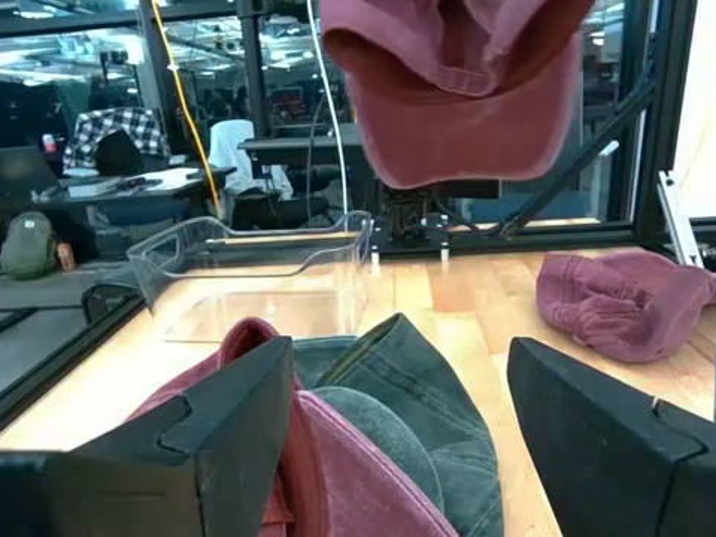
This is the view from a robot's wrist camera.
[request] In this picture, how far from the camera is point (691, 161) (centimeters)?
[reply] 70.7 cm
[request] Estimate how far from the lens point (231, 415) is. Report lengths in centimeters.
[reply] 6.7 cm
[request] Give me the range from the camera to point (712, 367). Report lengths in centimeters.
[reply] 42.7 cm
